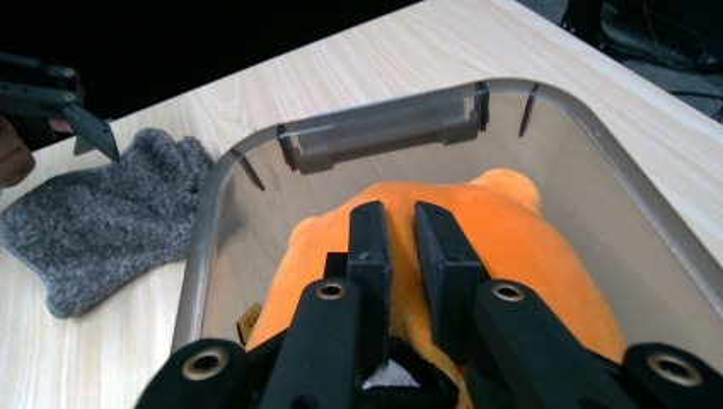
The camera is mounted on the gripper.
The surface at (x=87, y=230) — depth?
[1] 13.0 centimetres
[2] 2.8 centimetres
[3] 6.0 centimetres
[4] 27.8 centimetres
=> [4]
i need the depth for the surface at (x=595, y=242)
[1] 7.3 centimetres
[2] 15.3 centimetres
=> [2]
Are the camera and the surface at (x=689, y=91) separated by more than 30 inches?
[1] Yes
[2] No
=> [1]
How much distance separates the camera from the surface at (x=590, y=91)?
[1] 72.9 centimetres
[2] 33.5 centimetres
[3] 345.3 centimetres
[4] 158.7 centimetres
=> [2]
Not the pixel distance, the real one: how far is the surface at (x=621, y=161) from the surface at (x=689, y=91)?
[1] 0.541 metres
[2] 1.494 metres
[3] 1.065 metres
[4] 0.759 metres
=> [2]
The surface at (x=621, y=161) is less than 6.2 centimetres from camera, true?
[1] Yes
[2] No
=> [2]
